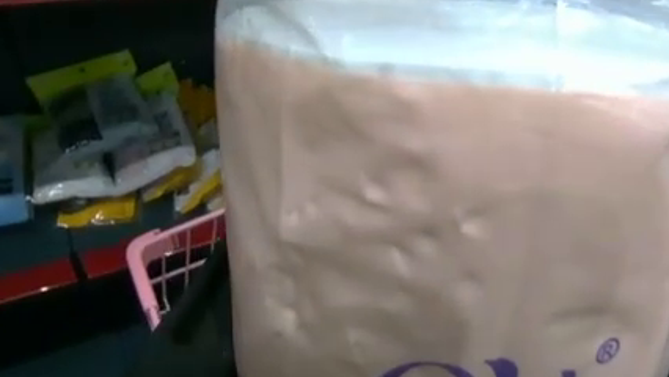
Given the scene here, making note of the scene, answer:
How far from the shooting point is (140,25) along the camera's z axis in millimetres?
874

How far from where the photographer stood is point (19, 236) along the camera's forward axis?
770 millimetres

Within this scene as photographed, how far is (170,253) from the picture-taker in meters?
0.544

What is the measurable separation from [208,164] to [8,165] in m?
0.268

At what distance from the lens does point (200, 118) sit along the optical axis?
0.904 m

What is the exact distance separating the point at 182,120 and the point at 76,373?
0.574 metres

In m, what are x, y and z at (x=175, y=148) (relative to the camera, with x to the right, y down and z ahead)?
(-0.236, -0.059, 0.806)

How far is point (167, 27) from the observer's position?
0.895m

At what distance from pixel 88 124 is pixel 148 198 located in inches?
5.26

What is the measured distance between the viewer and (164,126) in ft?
2.752

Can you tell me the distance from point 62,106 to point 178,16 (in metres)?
0.229

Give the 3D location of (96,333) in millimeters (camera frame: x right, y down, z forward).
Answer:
(-481, 297, 1096)

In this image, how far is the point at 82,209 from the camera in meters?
0.791

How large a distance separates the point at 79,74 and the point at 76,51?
37 millimetres

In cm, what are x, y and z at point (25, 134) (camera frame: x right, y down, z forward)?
(-45.6, -7.9, 82.5)

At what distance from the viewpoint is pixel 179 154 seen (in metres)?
0.805

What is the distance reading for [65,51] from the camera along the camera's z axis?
85.0 cm

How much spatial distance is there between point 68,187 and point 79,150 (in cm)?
5.6
